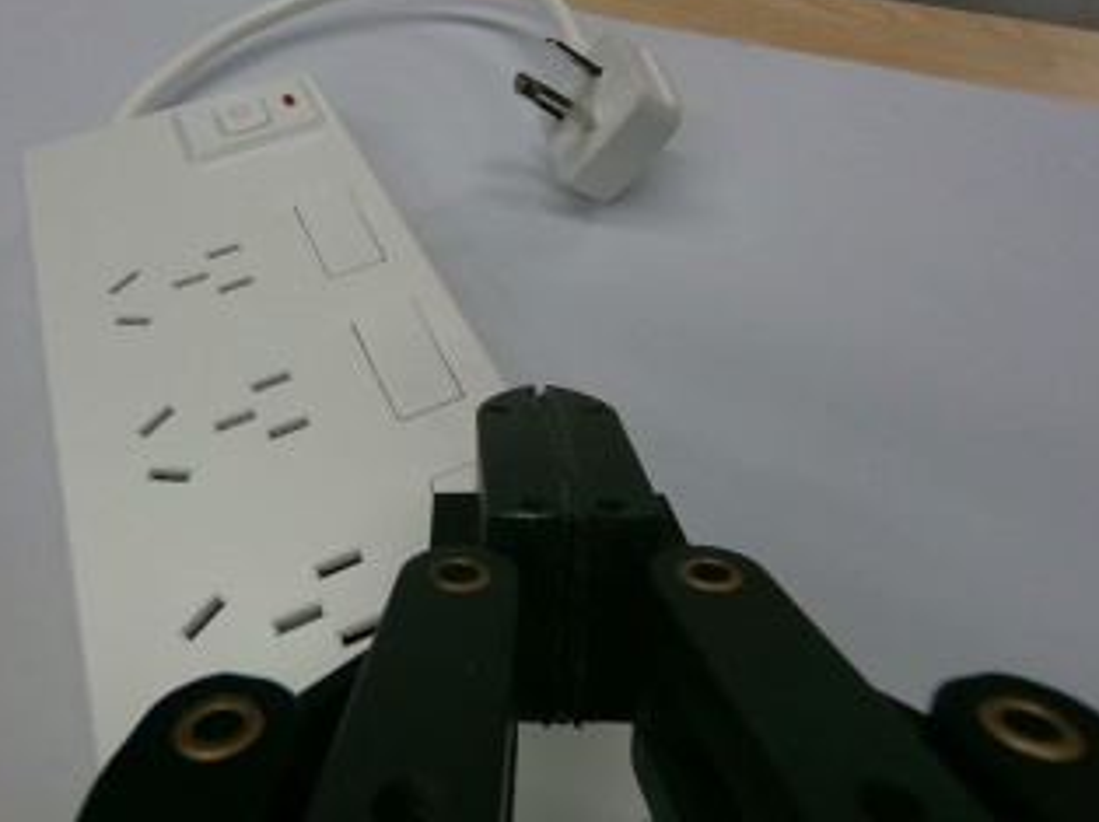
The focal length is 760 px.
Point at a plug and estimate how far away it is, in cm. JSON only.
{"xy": [617, 113], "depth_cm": 19.7}
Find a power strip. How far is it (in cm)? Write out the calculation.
Pixel: (271, 376)
Endpoints: (56, 435), (497, 379)
Apparent span = sqrt((497 - 56)**2 + (435 - 379)**2) = 445 px
True span ~ 8.7 cm
Distance = focal length * true span / apparent span = 760 * 8.7 / 445 = 14.9 cm
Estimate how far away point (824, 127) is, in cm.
23.3
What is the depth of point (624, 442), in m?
0.092
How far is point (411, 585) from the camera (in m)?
0.070
